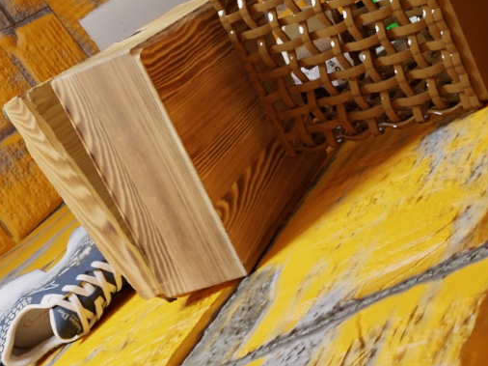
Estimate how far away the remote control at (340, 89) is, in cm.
105.0
